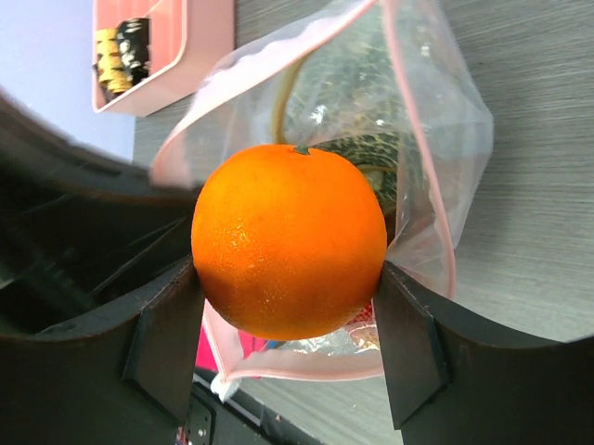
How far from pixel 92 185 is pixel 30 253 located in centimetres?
2.8

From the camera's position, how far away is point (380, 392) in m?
0.341

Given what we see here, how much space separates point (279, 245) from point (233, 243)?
0.015 metres

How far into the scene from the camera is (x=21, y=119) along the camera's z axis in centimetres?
12.5

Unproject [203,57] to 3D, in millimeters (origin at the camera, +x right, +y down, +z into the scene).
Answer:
(-120, -208, 457)

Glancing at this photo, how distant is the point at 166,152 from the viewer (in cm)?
14.4

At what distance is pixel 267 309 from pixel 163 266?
69mm

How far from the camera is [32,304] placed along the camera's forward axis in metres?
0.123

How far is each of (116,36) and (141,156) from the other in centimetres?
22.5

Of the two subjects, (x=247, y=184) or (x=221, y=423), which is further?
(x=221, y=423)

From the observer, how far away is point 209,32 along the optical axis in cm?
45.5

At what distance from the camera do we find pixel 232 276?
0.116m

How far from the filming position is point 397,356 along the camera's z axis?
10.9 centimetres

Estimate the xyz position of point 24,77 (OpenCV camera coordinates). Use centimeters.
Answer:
(-47.8, -25.3, 62.8)

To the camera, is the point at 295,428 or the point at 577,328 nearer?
the point at 577,328

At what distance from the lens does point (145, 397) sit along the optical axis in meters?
0.083

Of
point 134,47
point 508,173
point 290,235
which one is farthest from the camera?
point 134,47

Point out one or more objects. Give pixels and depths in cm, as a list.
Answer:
- orange ball (290, 236): 11.3 cm
